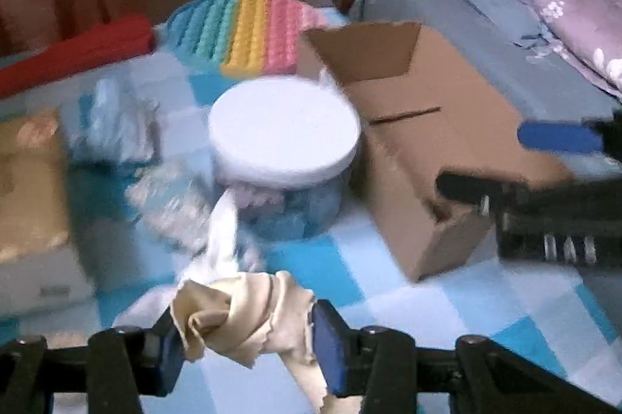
Question: If you measured from the camera, would the box seen at [3, 250] or the jar seen at [283, 138] be closer?
(A) the jar
(B) the box
Answer: (B)

Question: Width of the jar seen at [283, 138] please.
(A) 373 mm
(B) 41 mm
(C) 178 mm
(D) 85 mm
Answer: (D)

Question: Which is farther out, the blue checked cloth seen at [538, 310] or the beige cloth seen at [246, 315]?
(A) the beige cloth
(B) the blue checked cloth
Answer: (B)

Question: Between the jar seen at [283, 138] and the beige cloth seen at [246, 315], how far is it?
(A) 158 mm
(B) 95 mm
(C) 264 mm
Answer: (A)

